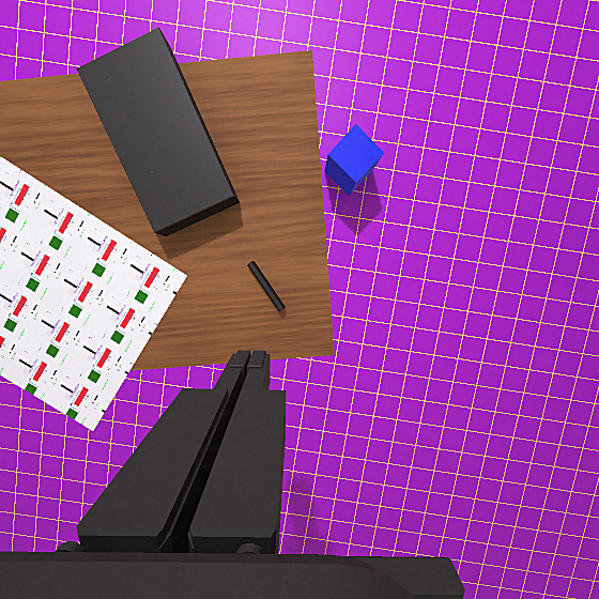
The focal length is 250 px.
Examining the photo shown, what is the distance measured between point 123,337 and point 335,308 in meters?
0.23

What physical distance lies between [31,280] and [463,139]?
0.48 m

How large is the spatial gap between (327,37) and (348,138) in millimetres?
121

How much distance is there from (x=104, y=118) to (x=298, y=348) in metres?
0.29

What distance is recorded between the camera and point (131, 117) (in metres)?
0.23

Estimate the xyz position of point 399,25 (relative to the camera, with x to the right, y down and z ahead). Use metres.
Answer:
(0.099, -0.271, 0.243)

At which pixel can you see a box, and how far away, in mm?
(158,133), 232 mm

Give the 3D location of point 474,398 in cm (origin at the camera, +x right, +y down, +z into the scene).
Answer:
(19.4, 11.0, 27.3)

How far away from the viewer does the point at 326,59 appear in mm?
246

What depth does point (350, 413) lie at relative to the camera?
10.86 inches

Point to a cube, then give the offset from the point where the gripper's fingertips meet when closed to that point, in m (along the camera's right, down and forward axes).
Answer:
(352,159), offset (0.075, -0.164, 0.075)

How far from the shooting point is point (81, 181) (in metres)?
0.26

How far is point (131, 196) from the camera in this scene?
10.18 inches

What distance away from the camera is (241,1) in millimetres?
242

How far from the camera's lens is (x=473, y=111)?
248 millimetres

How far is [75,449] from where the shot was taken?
0.28 meters

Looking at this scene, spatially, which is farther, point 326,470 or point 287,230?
point 326,470
